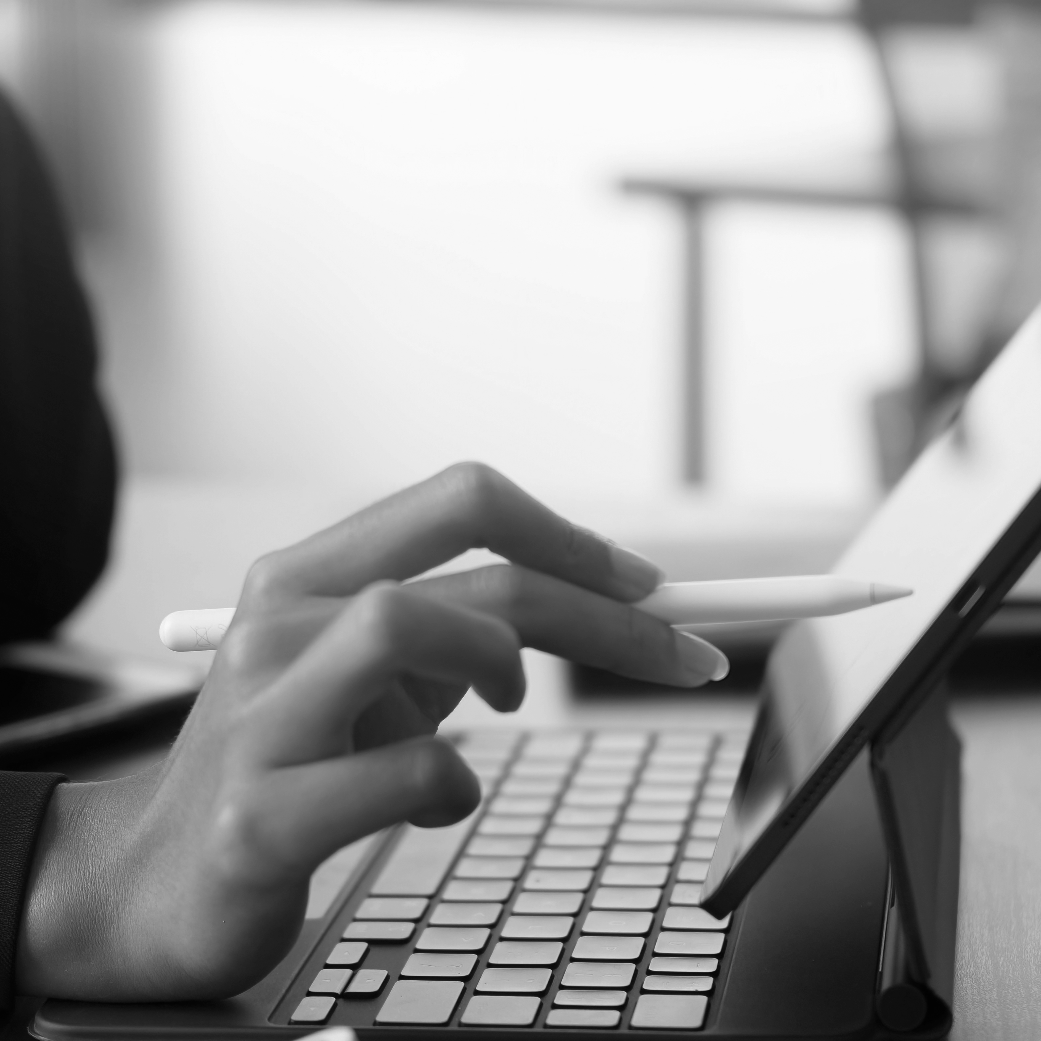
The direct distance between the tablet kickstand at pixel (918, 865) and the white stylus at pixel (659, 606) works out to 3.2 inches.
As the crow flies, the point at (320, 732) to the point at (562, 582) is 2.7 inches.
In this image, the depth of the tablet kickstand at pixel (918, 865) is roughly 17.9 inches.
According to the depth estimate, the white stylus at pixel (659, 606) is 19.0 inches from the camera.
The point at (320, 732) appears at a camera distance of 17.4 inches.
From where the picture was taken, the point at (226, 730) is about 17.9 inches away.
